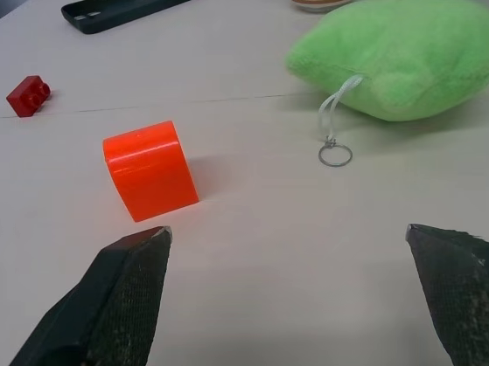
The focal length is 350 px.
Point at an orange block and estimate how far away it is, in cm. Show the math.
Pixel: (150, 169)
Edges: (135, 129), (163, 213)
Size in pixels = sqrt((163 - 135)^2 + (213 - 129)^2) = 89 px
True size: about 4.2 cm
Depth = focal length * true size / size in pixels = 350 * 4.2 / 89 = 16.5 cm
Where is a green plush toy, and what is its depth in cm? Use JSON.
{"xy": [409, 56], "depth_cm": 15.9}
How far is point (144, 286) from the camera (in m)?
0.080
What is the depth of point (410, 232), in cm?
10.0
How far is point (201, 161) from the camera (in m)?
0.198
